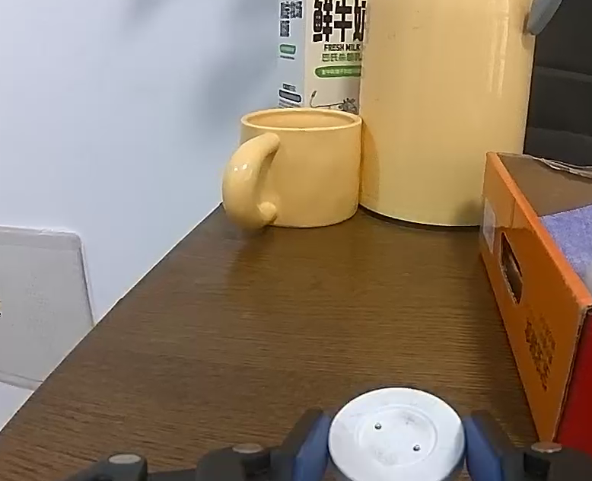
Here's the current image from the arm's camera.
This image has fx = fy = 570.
Between the point at (x=348, y=132) and the point at (x=41, y=195), the one that lies farther from the camera is the point at (x=41, y=195).
The camera sees the point at (x=141, y=380) at a depth of 0.256 meters.
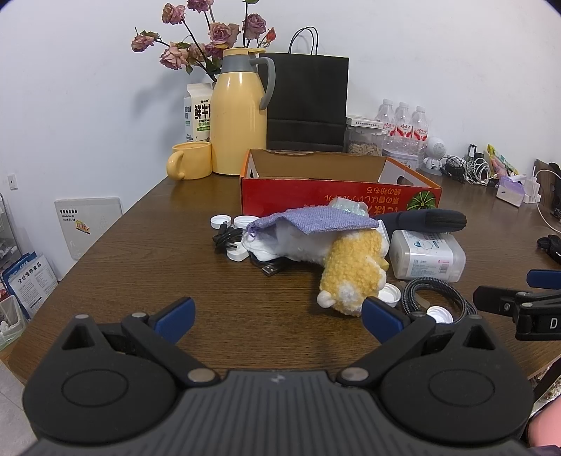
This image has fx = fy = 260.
Between the point at (x=309, y=59) and the point at (x=345, y=274), the one that lies farther from the camera is the point at (x=309, y=59).
The camera sees the point at (x=167, y=171) at a depth of 0.517 meters.
